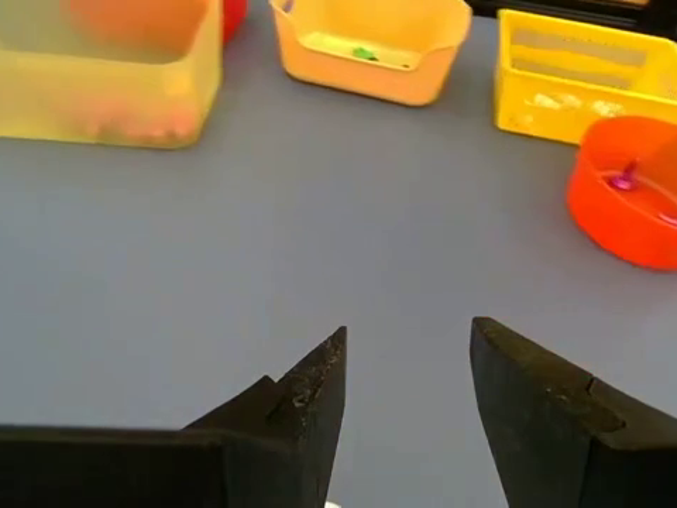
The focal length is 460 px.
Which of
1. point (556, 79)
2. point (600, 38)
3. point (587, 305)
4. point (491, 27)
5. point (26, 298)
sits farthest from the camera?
point (491, 27)

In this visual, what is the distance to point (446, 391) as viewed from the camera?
224 millimetres

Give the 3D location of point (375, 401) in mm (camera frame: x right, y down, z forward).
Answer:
(18, 71, 218)

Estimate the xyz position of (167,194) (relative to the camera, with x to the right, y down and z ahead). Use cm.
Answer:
(-10.9, -3.8, 29.5)

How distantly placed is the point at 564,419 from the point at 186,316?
0.687 ft

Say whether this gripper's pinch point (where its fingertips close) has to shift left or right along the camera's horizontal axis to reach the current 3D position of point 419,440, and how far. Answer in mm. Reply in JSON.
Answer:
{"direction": "right", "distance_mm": 23}

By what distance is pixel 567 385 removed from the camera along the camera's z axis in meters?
0.069

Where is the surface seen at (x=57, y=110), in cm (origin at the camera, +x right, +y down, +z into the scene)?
(-17.9, -9.1, 29.7)

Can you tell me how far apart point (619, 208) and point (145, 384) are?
0.276 metres

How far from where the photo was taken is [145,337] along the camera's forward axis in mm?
231

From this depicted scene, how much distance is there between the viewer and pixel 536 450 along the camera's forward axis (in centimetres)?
7.1

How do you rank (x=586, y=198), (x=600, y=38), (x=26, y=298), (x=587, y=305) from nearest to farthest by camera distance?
(x=26, y=298)
(x=587, y=305)
(x=586, y=198)
(x=600, y=38)

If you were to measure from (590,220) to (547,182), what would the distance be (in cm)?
5.4

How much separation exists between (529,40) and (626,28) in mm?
190

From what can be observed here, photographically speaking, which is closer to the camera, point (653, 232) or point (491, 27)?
point (653, 232)

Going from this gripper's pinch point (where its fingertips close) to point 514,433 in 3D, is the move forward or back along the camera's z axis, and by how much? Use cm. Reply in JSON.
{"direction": "back", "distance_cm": 3.0}

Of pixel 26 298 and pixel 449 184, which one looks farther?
pixel 449 184

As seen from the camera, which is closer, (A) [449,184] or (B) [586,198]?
(B) [586,198]

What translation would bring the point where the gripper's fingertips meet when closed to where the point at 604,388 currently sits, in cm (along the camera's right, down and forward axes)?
(2.7, 0.1, -4.0)

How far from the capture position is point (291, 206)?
0.296 meters

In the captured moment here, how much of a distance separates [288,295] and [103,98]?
17.2 cm

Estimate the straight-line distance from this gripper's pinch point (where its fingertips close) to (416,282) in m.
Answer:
0.160

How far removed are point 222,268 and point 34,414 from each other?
0.109m

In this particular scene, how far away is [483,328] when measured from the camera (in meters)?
0.097

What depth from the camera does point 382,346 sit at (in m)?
0.237

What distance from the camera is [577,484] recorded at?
0.197ft

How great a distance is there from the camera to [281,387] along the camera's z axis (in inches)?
2.73
